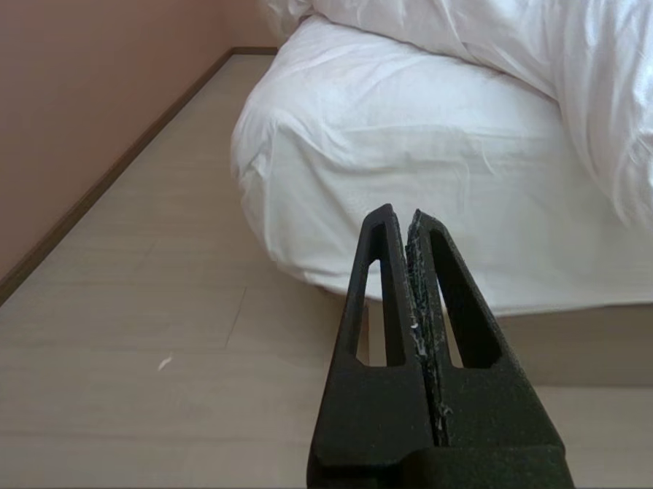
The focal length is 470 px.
Of point column 556, row 400 and point column 233, row 81, the one nearer the lens is point column 556, row 400.
As for point column 180, row 326 and point column 384, row 64, the farther away is point column 180, row 326.
From the viewpoint of this photo, point column 584, row 47 is 44 cm away.
The z-distance from the camera to point column 90, row 25 is 147 cm.
The range from the camera to point column 5, row 430 is 89 cm.
The real-world distance between point column 233, row 81 and point column 5, row 430 is approximately 183 cm.
As the crow flies, point column 384, row 64 to point column 90, row 25 is 119 cm.
